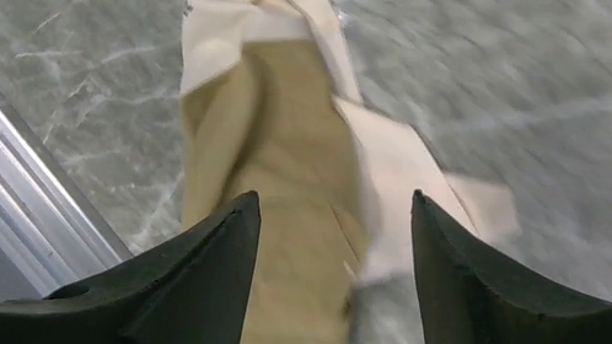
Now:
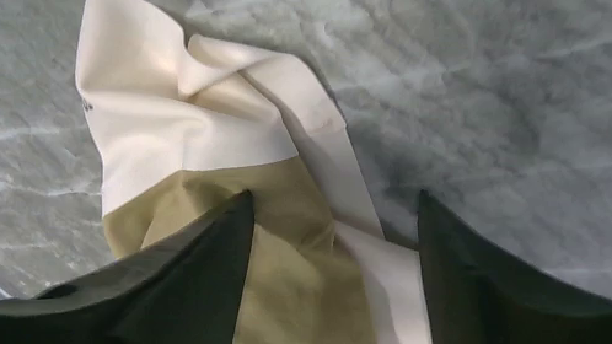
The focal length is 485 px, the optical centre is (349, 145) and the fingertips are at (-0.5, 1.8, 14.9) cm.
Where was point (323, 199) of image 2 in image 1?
[325, 77]
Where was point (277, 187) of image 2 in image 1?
[298, 61]
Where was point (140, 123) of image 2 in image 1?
[219, 19]
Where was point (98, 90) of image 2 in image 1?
out of view
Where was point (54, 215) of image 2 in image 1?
[134, 120]
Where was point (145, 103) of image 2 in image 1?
[224, 4]
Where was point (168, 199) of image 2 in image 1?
[223, 90]
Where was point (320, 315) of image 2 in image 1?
[319, 154]
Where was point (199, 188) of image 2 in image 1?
[251, 58]
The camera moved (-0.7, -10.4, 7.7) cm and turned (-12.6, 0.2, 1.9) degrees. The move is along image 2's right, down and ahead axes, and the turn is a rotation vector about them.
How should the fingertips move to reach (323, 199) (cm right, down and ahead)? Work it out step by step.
Match in image 1: (325, 77)
Lens distortion: small
Corrected for the turn = (325, 77) rotated by (12.6, -0.2, -1.9) degrees = (318, -36)
Parallax in y = -36 - 199 = -235 px
Pixels from centre = -36 - 145 = -181 px
Depth = (focal length × move down - pixels from centre × move ahead) / parallax = (485 × (-10.4) - (-181) × 7.7) / (-235) = (-5044 - (-1393.7)) / (-235) = -3650.3 / (-235) = 15.5 cm
Right of the camera = (x - centre x) × depth / focal length = (323 - 349) × 15.5 / 485 = -0.8 cm
Down from the camera = (y - centre y) × depth / focal length = (199 - 145) × 15.5 / 485 = 1.7 cm
Offset = (right, down, depth) - fingertips = (-0.8, 1.7, 15.5) - (-0.5, 1.8, 14.9) = (-0.3, -0.1, 0.6) cm
Between the fingers? yes
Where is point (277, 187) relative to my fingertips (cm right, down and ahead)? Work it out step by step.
Match in image 1: (298, 61)
Lens distortion: small
Corrected for the turn = (298, 61) rotated by (12.6, -0.2, -1.9) degrees = (288, -53)
Parallax in y = -53 - 187 = -240 px
Pixels from centre = -53 - 145 = -198 px
Depth = (focal length × move down - pixels from centre × move ahead) / parallax = (485 × (-10.4) - (-198) × 7.7) / (-240) = (-5044 - (-1524.6)) / (-240) = -3519.4 / (-240) = 14.7 cm
Right of the camera = (x - centre x) × depth / focal length = (277 - 349) × 14.7 / 485 = -2.2 cm
Down from the camera = (y - centre y) × depth / focal length = (187 - 145) × 14.7 / 485 = 1.3 cm
Offset = (right, down, depth) - fingertips = (-2.2, 1.3, 14.7) - (-0.5, 1.8, 14.9) = (-1.7, -0.5, -0.2) cm
Between the fingers? yes
